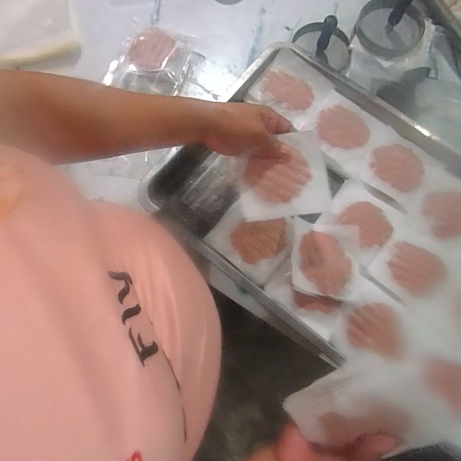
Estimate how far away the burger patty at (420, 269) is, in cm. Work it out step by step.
Endpoints: (390, 254), (443, 280)
True size ≈ 8.9 cm
Size in the image = sqrt((443 - 390)^2 + (280 - 254)^2) = 59 px
Focal length ≈ 310 px
Depth = focal length * true size / size in the image = 310 * 8.9 / 59 = 46.8 cm
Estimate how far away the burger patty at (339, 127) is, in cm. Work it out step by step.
Endpoints: (316, 128), (368, 128)
True size ≈ 8.9 cm
Size in the image = 368 - 316 = 52 px
Depth = focal length * true size / size in the image = 310 * 8.9 / 52 = 53.1 cm
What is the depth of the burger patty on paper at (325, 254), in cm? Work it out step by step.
Endpoints: (325, 225), (325, 296)
True size ≈ 10.5 cm
Size in the image = 296 - 225 = 71 px
Depth = focal length * true size / size in the image = 310 * 10.5 / 71 = 45.8 cm
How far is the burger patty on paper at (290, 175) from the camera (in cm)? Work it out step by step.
Endpoints: (239, 182), (327, 170)
True size ≈ 11.6 cm
Size in the image = sqrt((327 - 239)^2 + (182 - 170)^2) = 89 px
Depth = focal length * true size / size in the image = 310 * 11.6 / 89 = 40.4 cm
